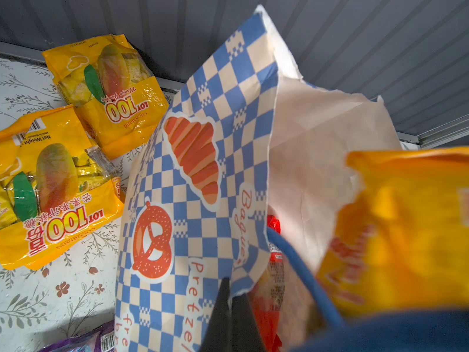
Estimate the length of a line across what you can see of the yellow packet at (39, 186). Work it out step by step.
Actual size ≈ 16.1 cm
Edge pixels: (4, 129), (74, 242)
Apparent size = √((74 - 4)² + (242 - 129)²) = 133 px
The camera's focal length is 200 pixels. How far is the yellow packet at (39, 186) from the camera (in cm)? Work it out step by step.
Depth = focal length · actual size / apparent size = 200 · 16.1 / 133 = 24.2 cm
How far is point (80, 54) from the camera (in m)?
0.307
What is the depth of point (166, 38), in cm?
34.5
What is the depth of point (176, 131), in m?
0.144
